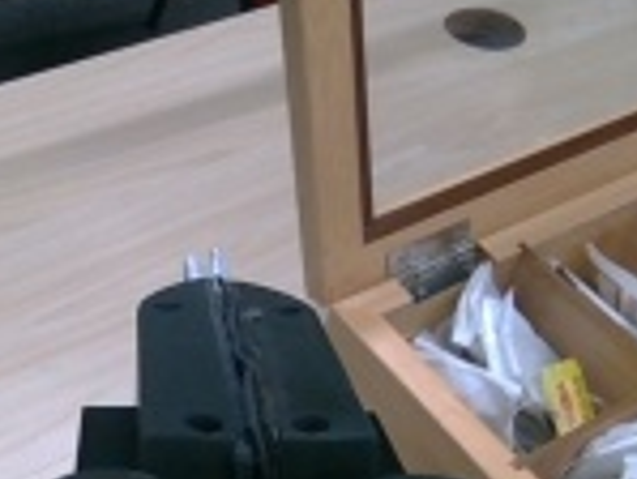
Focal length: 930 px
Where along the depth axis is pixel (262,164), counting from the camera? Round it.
50 cm

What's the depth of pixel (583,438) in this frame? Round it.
30 cm

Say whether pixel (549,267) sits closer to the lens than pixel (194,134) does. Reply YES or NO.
YES

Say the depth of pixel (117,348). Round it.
39 cm

